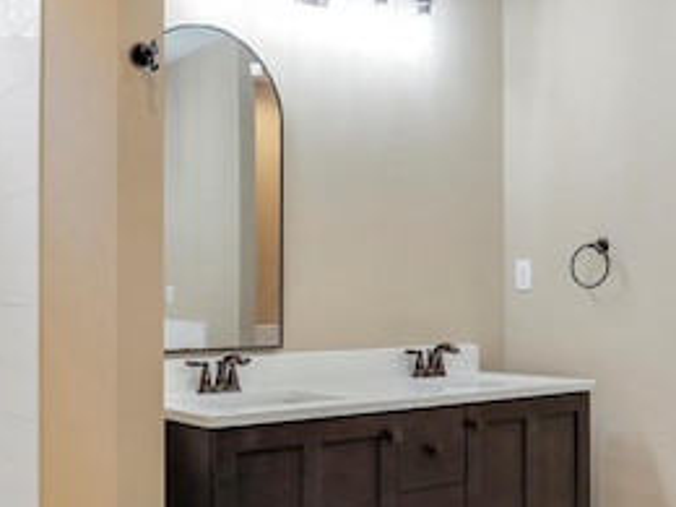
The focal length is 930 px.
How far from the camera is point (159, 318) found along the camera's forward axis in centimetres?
207

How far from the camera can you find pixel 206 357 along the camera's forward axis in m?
2.90

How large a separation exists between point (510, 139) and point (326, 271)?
41.9 inches

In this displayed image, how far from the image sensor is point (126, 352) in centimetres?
201

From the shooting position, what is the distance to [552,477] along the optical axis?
3110mm

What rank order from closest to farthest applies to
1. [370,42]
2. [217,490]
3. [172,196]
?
[217,490] → [172,196] → [370,42]

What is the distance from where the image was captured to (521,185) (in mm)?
3784

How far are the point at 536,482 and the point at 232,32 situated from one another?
1.75 metres

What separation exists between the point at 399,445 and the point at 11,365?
3.64 feet

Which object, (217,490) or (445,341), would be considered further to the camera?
(445,341)

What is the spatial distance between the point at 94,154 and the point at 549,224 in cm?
209

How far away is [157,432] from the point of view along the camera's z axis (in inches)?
81.6

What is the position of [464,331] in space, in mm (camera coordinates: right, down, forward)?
(477, 305, 3673)

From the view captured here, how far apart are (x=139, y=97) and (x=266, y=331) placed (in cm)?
120

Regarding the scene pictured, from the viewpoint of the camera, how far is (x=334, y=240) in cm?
327

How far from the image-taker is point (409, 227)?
3507mm

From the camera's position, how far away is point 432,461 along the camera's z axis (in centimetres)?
275

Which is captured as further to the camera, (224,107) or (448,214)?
(448,214)

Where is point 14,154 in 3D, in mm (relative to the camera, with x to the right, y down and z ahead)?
(-892, -272, 2500)

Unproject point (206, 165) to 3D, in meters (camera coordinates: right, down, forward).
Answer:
(-0.42, -0.28, 2.95)

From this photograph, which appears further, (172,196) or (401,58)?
(401,58)

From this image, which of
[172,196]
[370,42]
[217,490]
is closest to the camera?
[217,490]

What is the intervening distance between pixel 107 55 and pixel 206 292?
1042 millimetres
